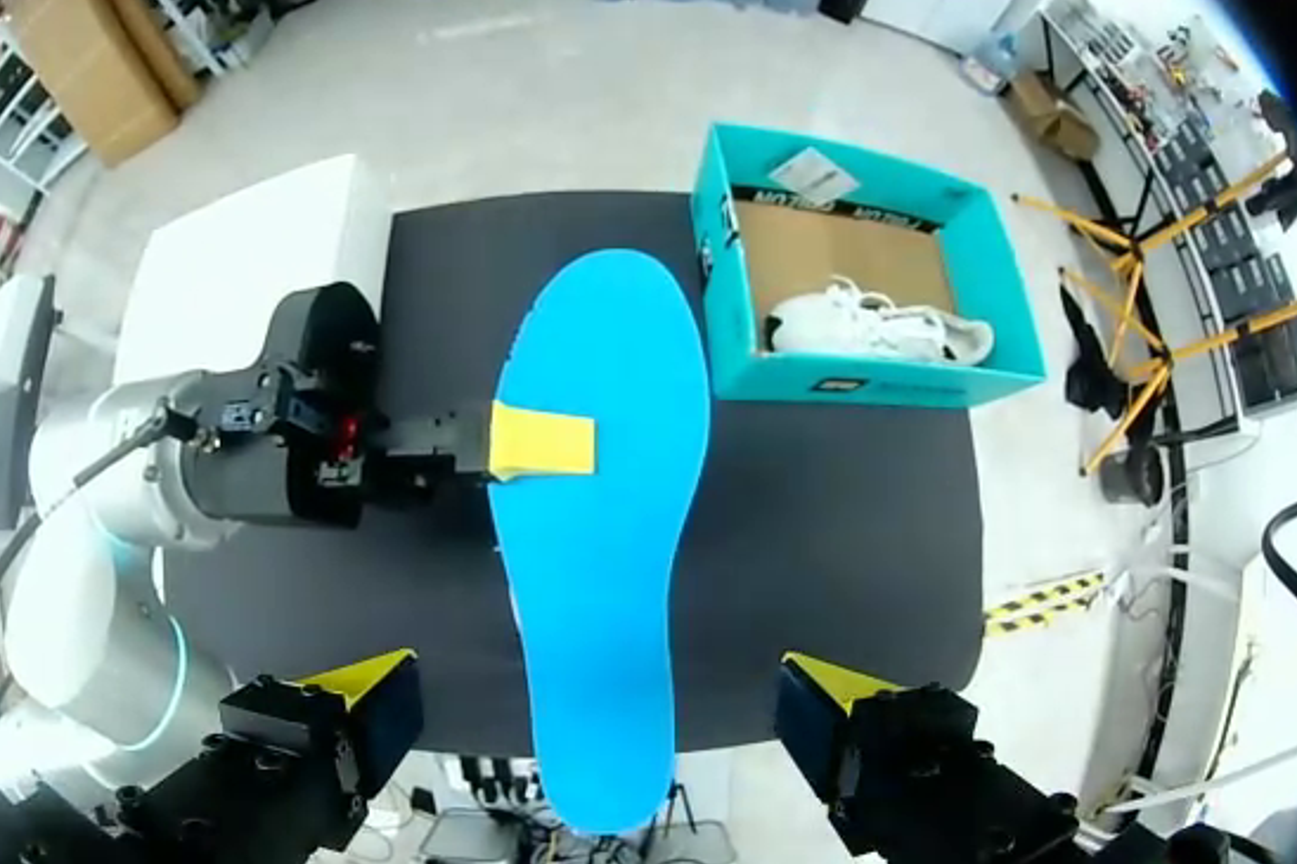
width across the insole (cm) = 7.1
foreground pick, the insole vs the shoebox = insole
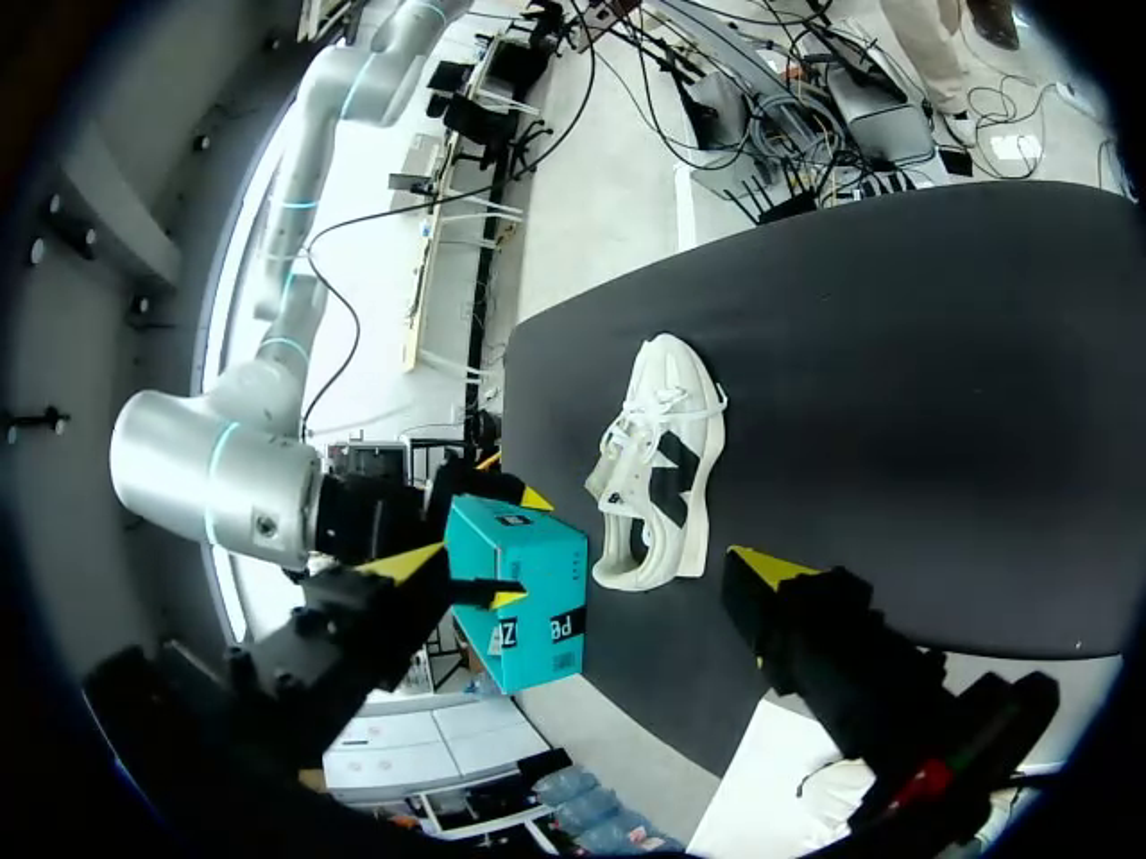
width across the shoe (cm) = 12.2
